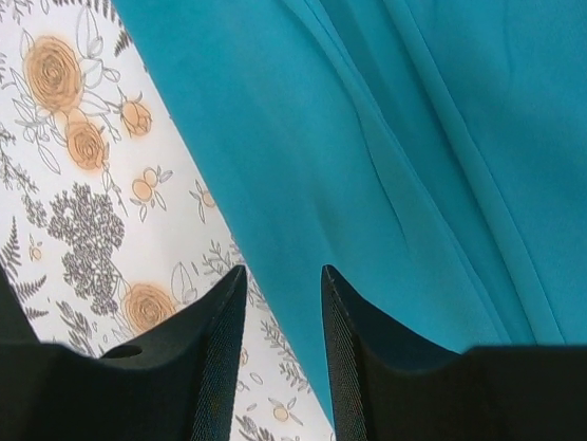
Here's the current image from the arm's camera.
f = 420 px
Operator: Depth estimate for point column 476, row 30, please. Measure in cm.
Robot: It's roughly 15.2 centimetres from the lens.
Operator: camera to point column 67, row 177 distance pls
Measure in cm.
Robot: 24.2 centimetres or so.
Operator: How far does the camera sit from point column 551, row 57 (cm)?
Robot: About 14.8 centimetres.
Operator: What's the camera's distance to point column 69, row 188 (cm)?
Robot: 24.4 centimetres.
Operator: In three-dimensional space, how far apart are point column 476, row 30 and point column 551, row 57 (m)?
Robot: That's roughly 0.028 metres.
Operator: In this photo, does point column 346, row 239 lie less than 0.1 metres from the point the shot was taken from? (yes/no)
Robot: no
